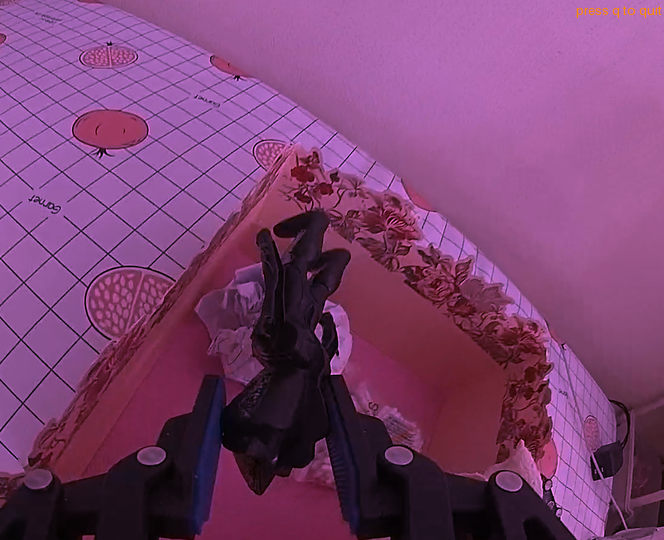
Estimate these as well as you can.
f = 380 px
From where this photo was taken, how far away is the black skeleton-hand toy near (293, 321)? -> 11.3 cm.
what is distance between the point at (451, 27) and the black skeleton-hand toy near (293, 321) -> 41.8 cm.
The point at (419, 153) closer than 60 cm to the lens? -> Yes.
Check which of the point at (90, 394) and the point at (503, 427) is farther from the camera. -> The point at (503, 427).
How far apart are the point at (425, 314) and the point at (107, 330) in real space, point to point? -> 21.4 cm.
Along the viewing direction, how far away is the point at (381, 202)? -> 21.2 cm.
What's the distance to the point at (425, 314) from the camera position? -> 25.9 cm.
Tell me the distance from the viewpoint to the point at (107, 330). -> 20.4 cm.
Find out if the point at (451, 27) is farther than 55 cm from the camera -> No.
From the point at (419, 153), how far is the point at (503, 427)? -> 36.8 cm.
